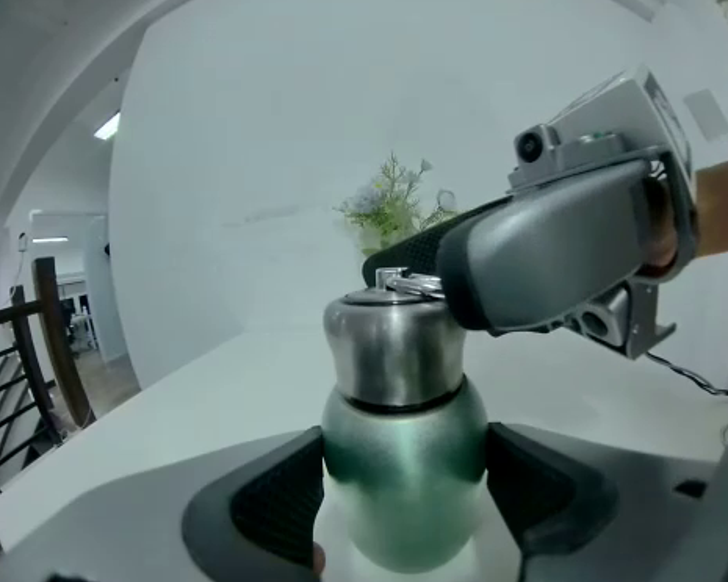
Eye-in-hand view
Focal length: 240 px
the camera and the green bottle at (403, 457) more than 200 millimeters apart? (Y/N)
N.
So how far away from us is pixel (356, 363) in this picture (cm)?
8.0 centimeters from the camera.
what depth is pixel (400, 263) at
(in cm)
Its depth is about 12.5 centimeters.
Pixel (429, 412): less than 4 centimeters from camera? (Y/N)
N.
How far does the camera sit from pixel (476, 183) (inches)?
Roughly 19.2 inches.
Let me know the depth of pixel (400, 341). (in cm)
7.4 centimeters or so.
